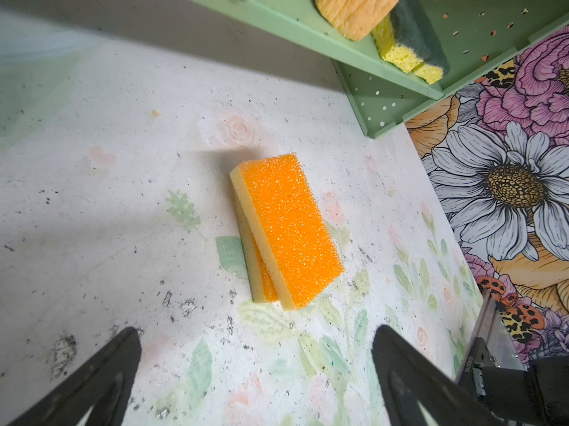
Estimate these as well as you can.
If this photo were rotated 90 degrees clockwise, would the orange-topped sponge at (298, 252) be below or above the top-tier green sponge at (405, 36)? above
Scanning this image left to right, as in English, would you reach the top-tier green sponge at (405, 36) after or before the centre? after
